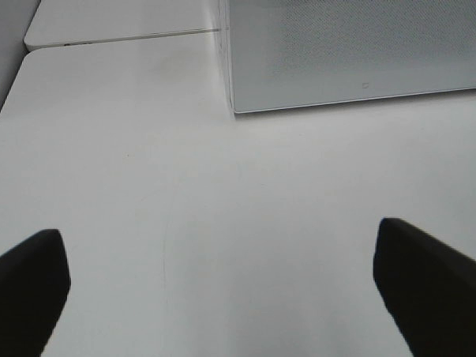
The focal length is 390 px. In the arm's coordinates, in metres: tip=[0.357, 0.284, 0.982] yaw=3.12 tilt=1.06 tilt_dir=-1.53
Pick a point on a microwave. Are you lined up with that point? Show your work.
Microwave: at (292, 53)
Going straight down, the gripper lands: below the image
Offset right in the image ≈ 0.070 m
Offset up in the image ≈ 0.352 m
Image right, in the arm's axes = (cos(yaw), sin(yaw)) = (cos(3.12), sin(3.12)) = (-1.000, 0.022)
Image up, in the arm's axes = (-sin(yaw), cos(yaw)) = (-0.022, -1.000)
Move = offset right · image right + offset up · image up = 0.070 · (-1.000, 0.022) + 0.352 · (-0.022, -1.000) = (-0.078, -0.350) m
Goal = tip + move = (0.357, 0.284) + (-0.078, -0.350) = (0.279, -0.066) m
Distance to move = √((-0.078)² + (-0.350)²) = 0.359 m
Lined up (within 0.02 m)? 0.359 ≥ 0.02, so no
